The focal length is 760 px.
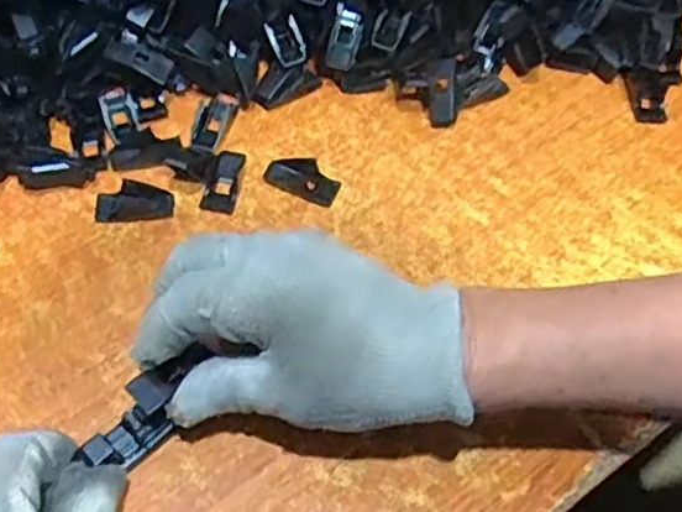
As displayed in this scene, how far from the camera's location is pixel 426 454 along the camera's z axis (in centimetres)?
33.8

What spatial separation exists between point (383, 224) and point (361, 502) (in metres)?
0.15

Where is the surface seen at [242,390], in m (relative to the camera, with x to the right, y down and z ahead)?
(-0.040, 0.054, 0.304)

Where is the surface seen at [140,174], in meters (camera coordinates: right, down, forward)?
(-0.113, -0.045, 0.420)

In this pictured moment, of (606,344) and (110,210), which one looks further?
(110,210)

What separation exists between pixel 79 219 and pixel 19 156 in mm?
47

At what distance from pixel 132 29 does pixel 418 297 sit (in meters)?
0.27

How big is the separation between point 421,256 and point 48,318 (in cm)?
19.2

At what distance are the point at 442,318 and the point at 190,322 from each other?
0.10m

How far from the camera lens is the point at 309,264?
289mm

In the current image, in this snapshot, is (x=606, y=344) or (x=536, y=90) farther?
(x=536, y=90)

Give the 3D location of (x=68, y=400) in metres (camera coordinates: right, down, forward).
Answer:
(-0.125, 0.066, 0.341)

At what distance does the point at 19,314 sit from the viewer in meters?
0.37

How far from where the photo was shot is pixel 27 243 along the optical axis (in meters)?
0.39

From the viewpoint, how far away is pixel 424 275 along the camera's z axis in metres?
0.39

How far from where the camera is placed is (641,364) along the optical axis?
0.29m

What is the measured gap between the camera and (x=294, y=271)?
0.28 m

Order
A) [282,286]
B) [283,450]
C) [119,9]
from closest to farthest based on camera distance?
[282,286] < [283,450] < [119,9]

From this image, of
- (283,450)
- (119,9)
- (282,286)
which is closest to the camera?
(282,286)

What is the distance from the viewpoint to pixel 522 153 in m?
0.45

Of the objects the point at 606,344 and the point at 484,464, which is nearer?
the point at 606,344

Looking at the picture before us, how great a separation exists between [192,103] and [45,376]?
191 millimetres

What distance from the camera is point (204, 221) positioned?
405mm
